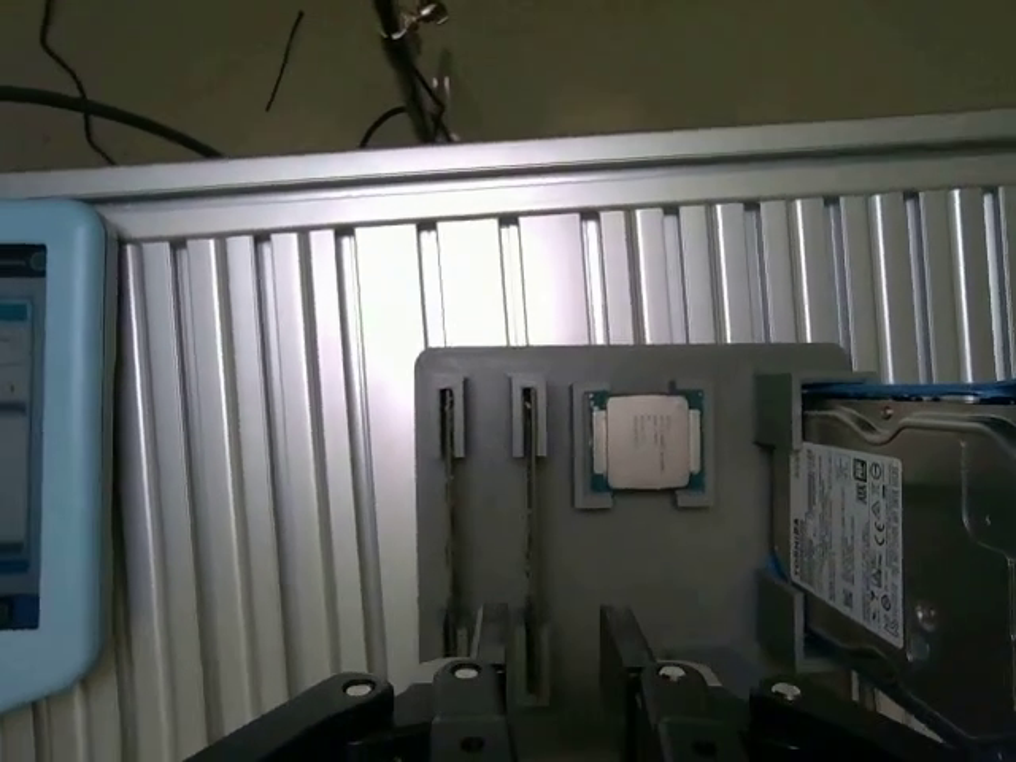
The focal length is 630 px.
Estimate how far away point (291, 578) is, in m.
0.30
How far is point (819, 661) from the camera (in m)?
0.26
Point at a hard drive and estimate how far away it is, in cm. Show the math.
Position in the image: (864, 546)
Endpoints: (894, 388), (894, 696)
Size in pixels = 696 − 388 = 308 px
Physical size ≈ 10.2 cm
Distance = focal length × physical size / size in pixels = 630 × 10.2 / 308 = 20.9 cm
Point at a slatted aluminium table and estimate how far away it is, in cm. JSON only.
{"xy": [288, 477], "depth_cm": 30.2}
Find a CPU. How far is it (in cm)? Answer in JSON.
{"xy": [648, 440], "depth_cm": 28.3}
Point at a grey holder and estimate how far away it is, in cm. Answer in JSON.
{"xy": [715, 604], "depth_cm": 29.6}
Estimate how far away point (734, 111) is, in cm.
116.1
